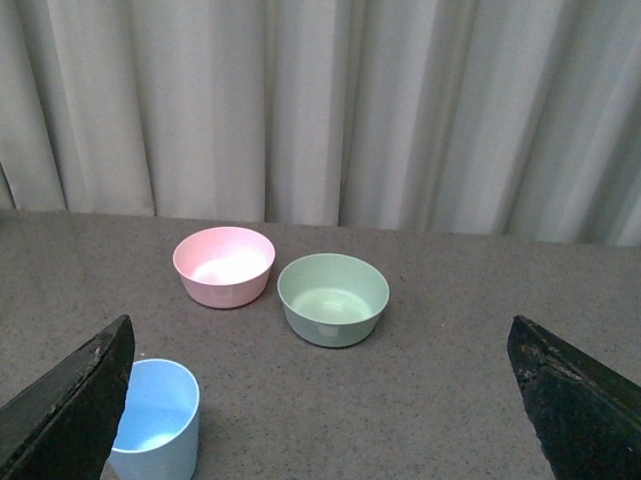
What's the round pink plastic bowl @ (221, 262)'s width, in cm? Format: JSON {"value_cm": 11.2}
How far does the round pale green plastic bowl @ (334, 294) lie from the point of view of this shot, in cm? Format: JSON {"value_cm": 53.6}
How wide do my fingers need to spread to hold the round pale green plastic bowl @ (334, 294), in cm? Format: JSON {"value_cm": 11.2}
